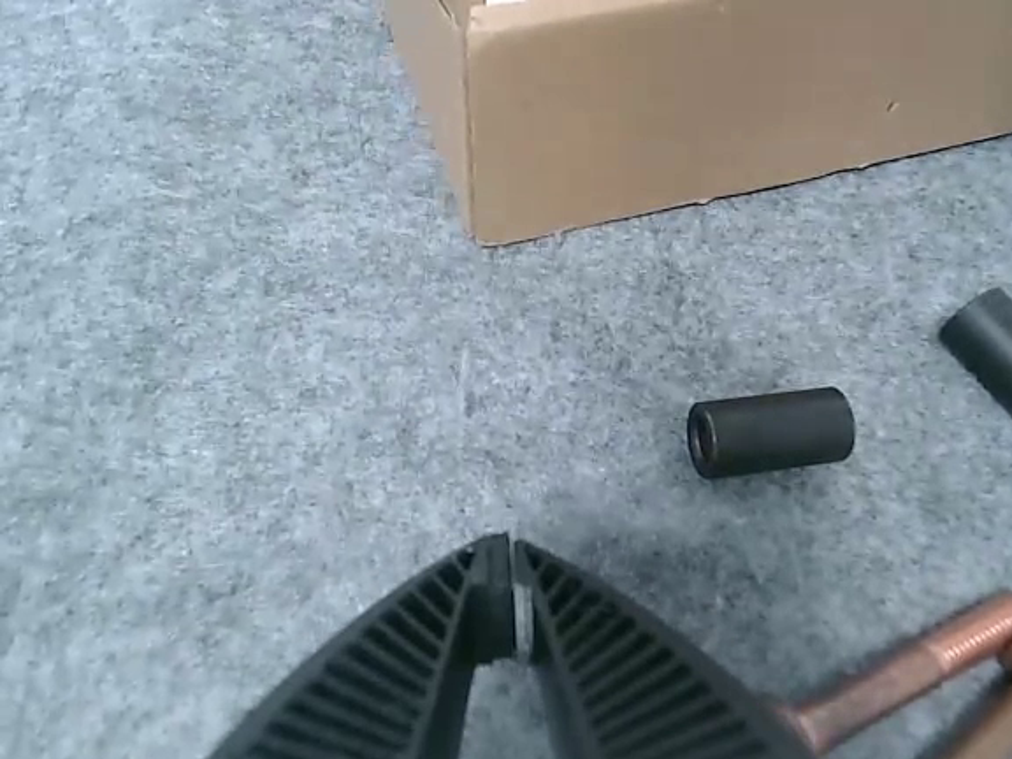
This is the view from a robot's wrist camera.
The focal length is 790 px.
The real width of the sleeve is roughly 18 millimetres.
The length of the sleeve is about 37 millimetres.
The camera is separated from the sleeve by 178 millimetres.
